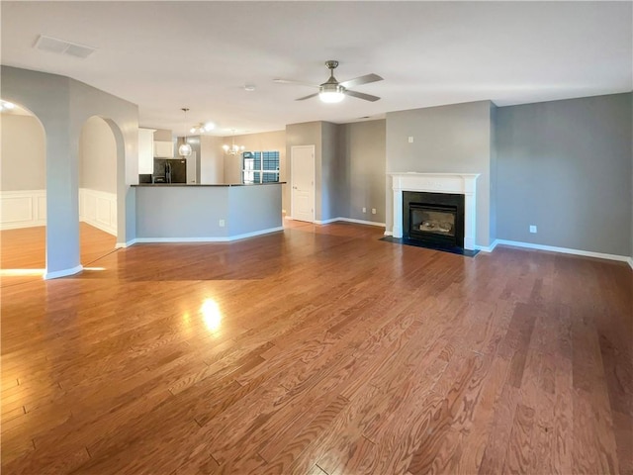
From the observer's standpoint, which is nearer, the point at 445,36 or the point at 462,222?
the point at 445,36

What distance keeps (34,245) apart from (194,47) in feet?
16.8

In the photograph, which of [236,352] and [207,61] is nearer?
[236,352]

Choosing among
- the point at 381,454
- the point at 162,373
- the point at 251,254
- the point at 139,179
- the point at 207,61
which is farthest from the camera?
the point at 139,179

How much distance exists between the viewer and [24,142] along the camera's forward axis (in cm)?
782

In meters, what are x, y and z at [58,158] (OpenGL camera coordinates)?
(-3.17, 0.97, -4.39)

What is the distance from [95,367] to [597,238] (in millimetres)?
6801

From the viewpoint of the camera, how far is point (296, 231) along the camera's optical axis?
315 inches

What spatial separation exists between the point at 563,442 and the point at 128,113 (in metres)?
6.87

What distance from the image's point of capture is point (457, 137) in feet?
20.4

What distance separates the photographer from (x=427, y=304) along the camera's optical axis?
362 cm

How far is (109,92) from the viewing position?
17.3 feet

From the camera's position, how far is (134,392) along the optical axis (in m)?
2.16

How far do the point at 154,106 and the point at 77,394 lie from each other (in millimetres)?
5780

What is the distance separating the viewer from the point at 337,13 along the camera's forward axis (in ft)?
8.82

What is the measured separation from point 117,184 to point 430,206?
5591 millimetres

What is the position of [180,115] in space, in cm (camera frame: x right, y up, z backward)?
(-291, 261, -763)

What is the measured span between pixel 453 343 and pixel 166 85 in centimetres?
482

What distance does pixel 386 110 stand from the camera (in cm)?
684

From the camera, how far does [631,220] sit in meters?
5.26

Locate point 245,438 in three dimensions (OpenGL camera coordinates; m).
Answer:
(-0.36, -1.01, -1.79)

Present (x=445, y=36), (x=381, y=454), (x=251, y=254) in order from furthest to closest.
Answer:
(x=251, y=254)
(x=445, y=36)
(x=381, y=454)

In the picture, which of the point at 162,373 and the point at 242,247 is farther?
the point at 242,247
